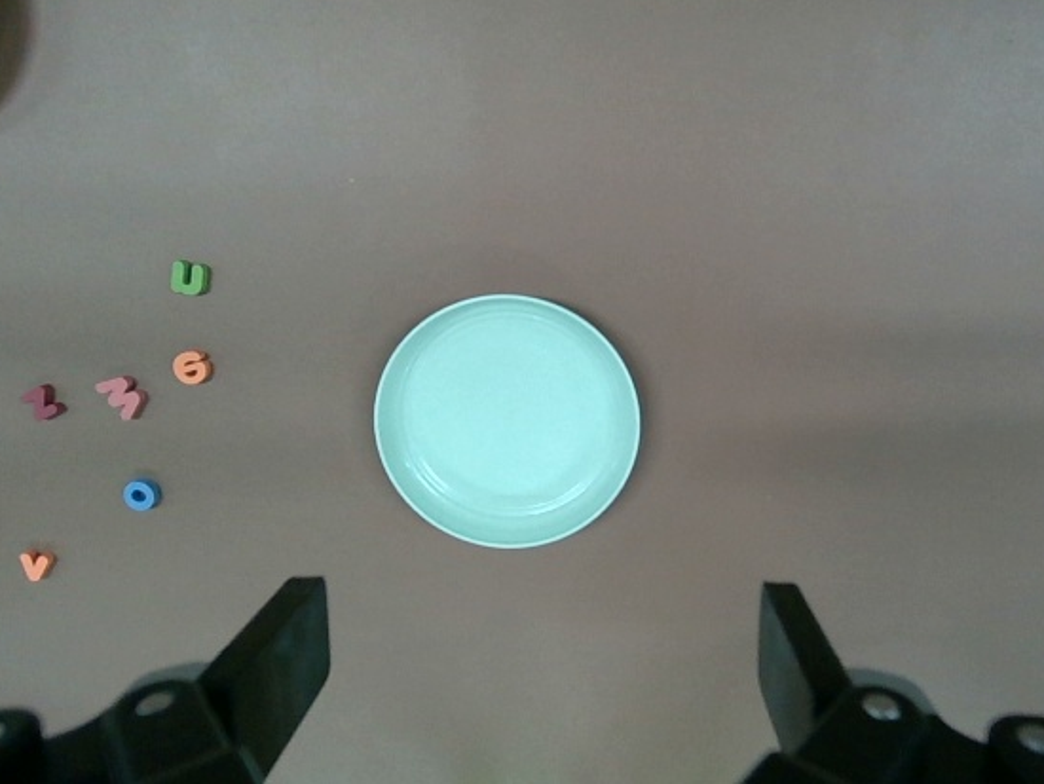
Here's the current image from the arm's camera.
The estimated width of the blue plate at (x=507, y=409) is 20cm.
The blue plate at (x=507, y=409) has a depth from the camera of 57cm.
